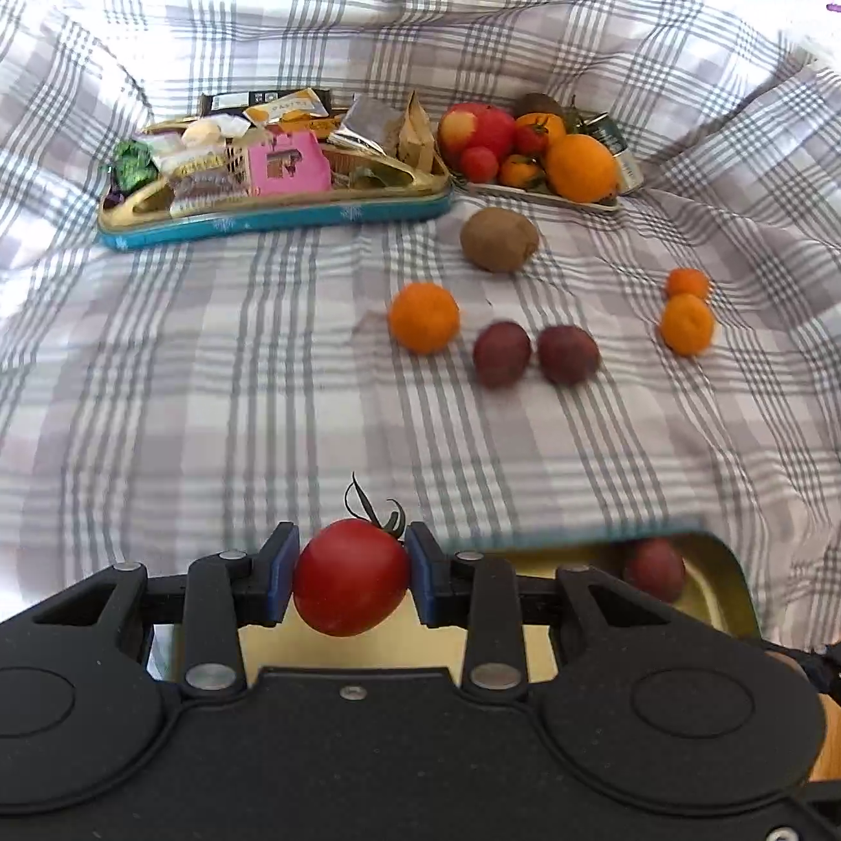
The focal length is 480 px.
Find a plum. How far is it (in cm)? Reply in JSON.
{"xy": [499, 351], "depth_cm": 26.3}
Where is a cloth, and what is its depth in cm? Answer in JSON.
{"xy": [54, 407], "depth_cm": 25.8}
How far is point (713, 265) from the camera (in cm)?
37.6
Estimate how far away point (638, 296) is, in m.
0.34
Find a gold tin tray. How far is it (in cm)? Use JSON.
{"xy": [715, 597], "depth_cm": 22.0}
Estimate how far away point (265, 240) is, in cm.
35.2
